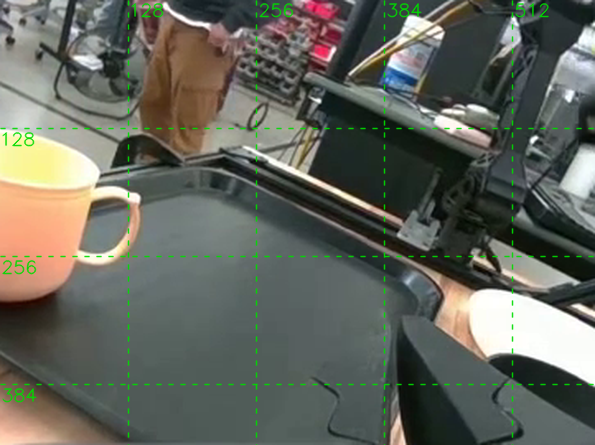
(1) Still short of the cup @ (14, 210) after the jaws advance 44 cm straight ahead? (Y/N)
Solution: N
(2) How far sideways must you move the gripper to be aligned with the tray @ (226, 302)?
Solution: left by 12 cm
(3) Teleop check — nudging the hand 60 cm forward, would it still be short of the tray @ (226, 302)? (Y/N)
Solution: N
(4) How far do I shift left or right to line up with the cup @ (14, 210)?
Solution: left by 21 cm
